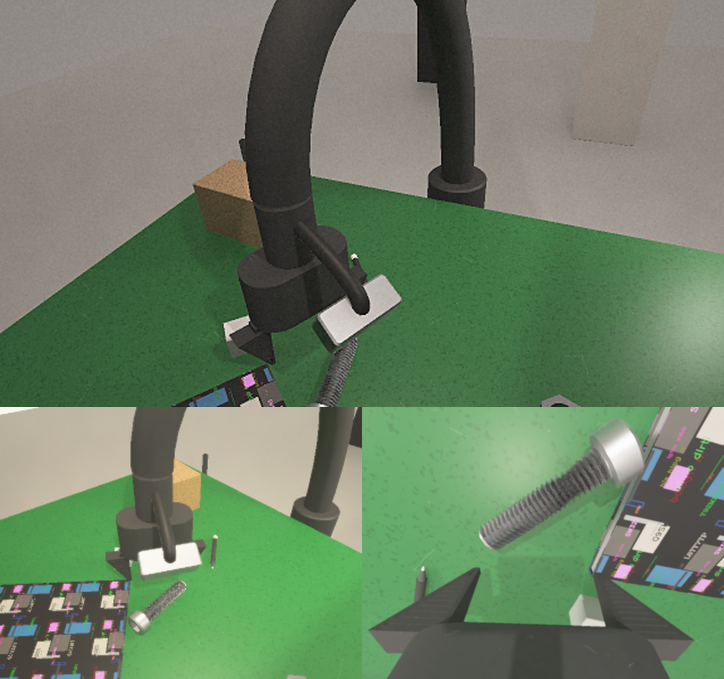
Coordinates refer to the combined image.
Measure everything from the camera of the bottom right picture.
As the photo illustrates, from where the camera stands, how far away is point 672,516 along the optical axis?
0.118m

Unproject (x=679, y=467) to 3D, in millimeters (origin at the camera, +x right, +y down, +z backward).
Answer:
(78, -43, -102)

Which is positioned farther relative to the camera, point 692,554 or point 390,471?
point 692,554

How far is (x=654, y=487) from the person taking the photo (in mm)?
108

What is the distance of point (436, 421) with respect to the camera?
0.098 m

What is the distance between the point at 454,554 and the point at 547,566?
76 mm

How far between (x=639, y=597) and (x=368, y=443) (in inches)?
9.14

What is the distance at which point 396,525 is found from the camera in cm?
13.0

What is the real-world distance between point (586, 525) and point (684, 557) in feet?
0.255

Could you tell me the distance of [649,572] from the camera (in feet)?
0.465

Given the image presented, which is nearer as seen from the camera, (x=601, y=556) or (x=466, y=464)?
(x=466, y=464)

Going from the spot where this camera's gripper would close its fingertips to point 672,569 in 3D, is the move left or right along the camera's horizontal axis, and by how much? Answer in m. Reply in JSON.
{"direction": "right", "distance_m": 0.105}

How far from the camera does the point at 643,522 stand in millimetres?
120

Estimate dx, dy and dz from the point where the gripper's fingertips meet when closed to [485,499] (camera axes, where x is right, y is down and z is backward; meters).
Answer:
(-0.035, -0.050, 0.005)

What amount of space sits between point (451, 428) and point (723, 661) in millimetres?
387

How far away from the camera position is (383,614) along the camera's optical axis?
17.9cm

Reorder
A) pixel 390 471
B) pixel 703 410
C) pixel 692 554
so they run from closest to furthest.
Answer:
pixel 703 410 → pixel 390 471 → pixel 692 554

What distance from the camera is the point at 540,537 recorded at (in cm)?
13.7

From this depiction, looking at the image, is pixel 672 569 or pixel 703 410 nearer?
pixel 703 410

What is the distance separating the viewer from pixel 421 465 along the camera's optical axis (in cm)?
11.0

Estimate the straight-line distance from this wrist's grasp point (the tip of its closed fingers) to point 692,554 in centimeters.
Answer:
11.6

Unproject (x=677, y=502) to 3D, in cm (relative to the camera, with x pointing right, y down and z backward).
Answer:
(8.4, -2.5, -11.3)

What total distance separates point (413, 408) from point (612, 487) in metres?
0.122

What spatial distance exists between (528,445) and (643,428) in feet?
0.218

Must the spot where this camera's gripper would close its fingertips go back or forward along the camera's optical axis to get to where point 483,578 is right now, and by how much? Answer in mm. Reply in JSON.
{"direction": "forward", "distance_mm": 31}

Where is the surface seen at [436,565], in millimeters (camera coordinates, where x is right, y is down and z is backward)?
(-88, 19, -149)

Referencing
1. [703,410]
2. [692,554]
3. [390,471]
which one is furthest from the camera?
[692,554]
